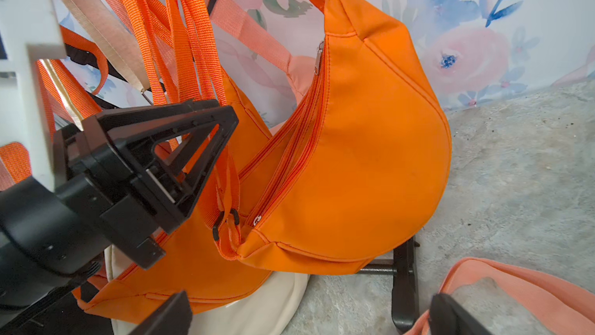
<question>Where does the strap at pixel (574, 313) sit relative to the end effector, in its frame, along all three axes? Round it.</question>
<answer>right 24 cm, down 14 cm and forward 10 cm</answer>
